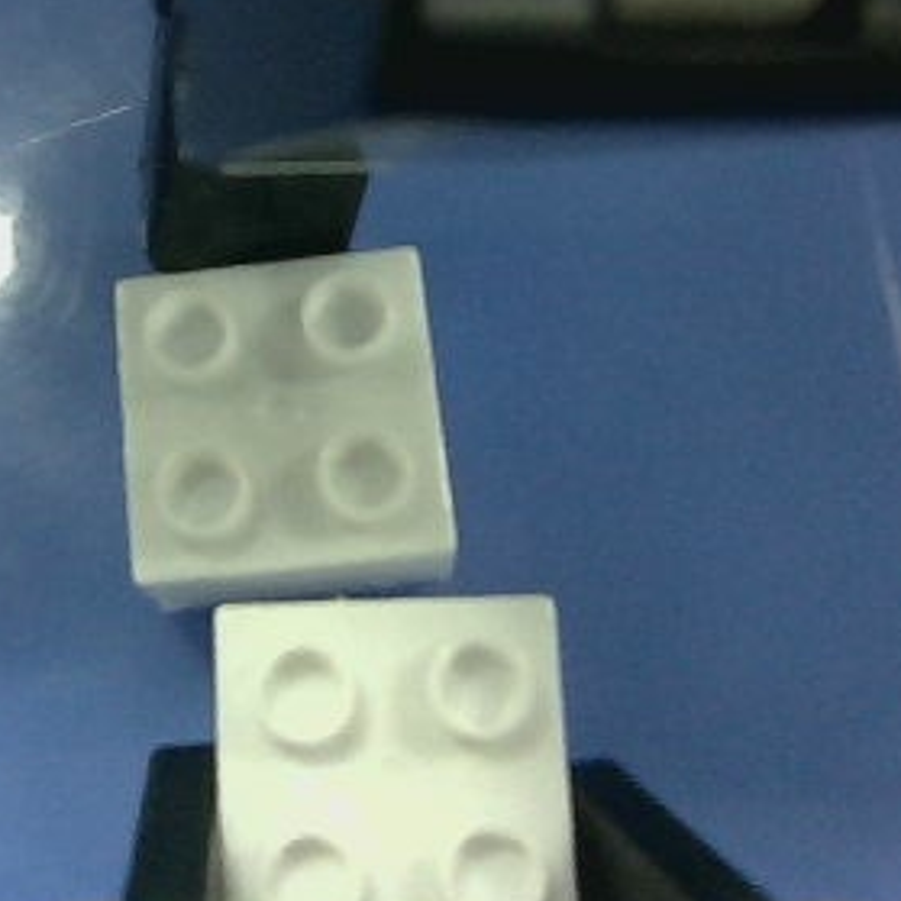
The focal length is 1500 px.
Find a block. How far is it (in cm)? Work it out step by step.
Position in the image: (389, 731)
Edge pixels: (221, 790), (567, 778)
Apparent size = √((567 - 221)² + (790 - 778)²) = 346 px
Real size ≈ 3.1 cm
Distance from the camera = focal length · real size / apparent size = 1500 · 3.1 / 346 = 13.4 cm
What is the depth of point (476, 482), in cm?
16.5
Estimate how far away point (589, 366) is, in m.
0.168
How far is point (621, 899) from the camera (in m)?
0.133
